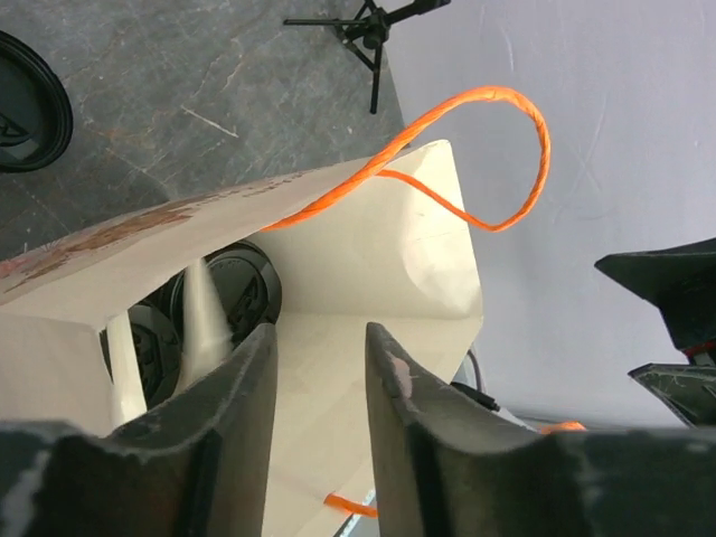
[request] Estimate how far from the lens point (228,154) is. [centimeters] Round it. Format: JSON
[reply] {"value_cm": 48}
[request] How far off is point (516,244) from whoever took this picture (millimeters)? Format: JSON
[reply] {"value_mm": 815}
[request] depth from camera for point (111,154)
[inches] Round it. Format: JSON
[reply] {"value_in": 15}
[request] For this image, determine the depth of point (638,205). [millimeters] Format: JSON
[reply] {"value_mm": 703}
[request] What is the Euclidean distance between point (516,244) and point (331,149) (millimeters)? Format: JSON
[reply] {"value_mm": 370}
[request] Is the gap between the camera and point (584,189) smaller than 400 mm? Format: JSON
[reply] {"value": false}
